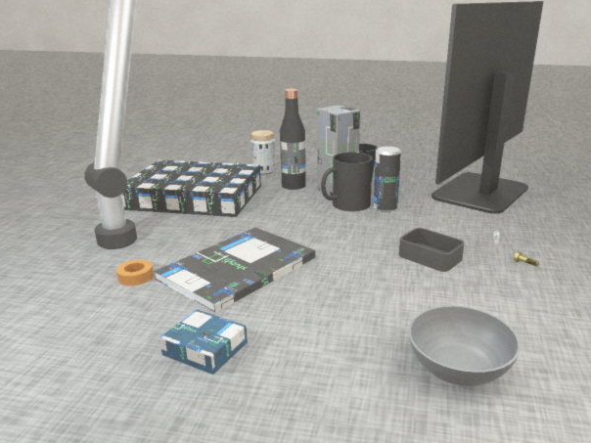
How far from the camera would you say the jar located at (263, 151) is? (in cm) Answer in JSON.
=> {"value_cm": 131.8}
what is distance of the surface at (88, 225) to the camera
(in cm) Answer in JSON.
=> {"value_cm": 107.6}
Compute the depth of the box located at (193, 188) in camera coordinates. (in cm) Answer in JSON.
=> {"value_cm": 110.4}
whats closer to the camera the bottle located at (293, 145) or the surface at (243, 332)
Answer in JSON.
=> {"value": "surface at (243, 332)"}
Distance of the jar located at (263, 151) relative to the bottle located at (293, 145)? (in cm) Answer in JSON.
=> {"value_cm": 14.2}
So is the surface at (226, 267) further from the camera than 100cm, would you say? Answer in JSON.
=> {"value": false}
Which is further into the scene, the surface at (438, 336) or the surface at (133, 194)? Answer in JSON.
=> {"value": "surface at (133, 194)"}
